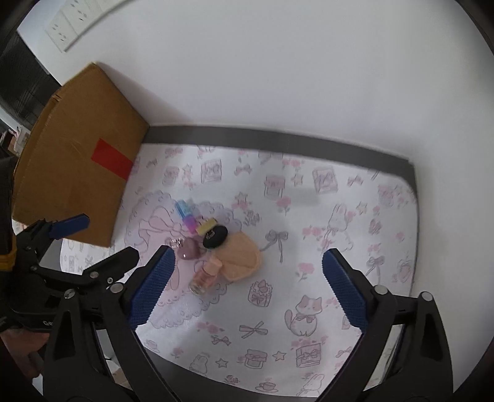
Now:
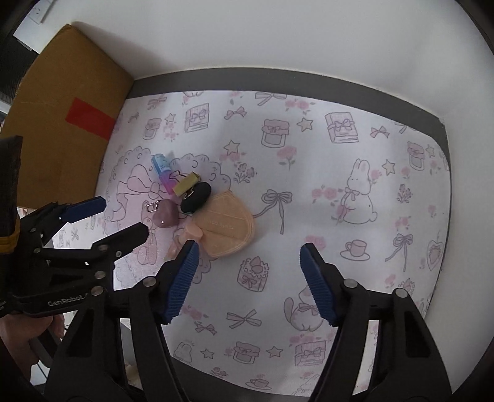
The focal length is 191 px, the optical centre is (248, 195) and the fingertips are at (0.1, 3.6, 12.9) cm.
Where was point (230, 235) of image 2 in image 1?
[243, 264]
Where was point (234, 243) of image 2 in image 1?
[247, 270]
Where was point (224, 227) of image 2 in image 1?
[239, 258]
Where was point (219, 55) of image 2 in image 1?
[229, 116]
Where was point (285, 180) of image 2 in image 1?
[282, 223]
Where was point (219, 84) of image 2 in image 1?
[228, 142]
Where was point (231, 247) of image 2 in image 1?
[244, 273]
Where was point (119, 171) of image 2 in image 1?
[141, 210]
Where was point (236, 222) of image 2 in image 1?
[247, 255]
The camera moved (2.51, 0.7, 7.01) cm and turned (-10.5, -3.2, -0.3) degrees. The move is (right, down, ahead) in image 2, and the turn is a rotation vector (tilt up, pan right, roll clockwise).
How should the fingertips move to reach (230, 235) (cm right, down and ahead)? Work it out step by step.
Match in image 1: (243, 264)
Lens distortion: small
With the camera's turn undone = (243, 264) rotated by (10.5, 3.2, 0.3) degrees = (253, 226)
Disparity in x = 253 - 230 = 23 px
Pixels from centre = 253 - 248 = 5 px
Depth = (focal length · move right - pixels from centre · move ahead) / disparity = (191 · 2.51 - 5 · 7.01) / 23 = (479.41 - 35.05) / 23 = 444.36 / 23 = 19.3 cm
Right of the camera = (x - centre x) · depth / focal length = (230 - 248) · 19.3 / 191 = -1.8 cm
Down from the camera = (y - centre y) · depth / focal length = (235 - 195) · 19.3 / 191 = 4.0 cm
Offset = (right, down, depth) - fingertips = (-1.8, 4.0, 19.3) - (0.1, 3.6, 12.9) = (-1.9, 0.4, 6.4) cm
Between the fingers? no
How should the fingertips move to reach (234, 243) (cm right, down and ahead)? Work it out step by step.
Match in image 1: (247, 270)
Lens distortion: small
With the camera's turn undone = (247, 270) rotated by (10.5, 3.2, 0.3) degrees = (257, 232)
Disparity in x = 257 - 234 = 23 px
Pixels from centre = 257 - 248 = 9 px
Depth = (focal length · move right - pixels from centre · move ahead) / disparity = (191 · 2.51 - 9 · 7.01) / 23 = (479.41 - 63.09) / 23 = 416.32 / 23 = 18.1 cm
Right of the camera ≈ -1.3 cm
Down from the camera ≈ 4.7 cm
Offset = (right, down, depth) - fingertips = (-1.3, 4.7, 18.1) - (0.1, 3.6, 12.9) = (-1.4, 1.1, 5.2) cm
Between the fingers? no
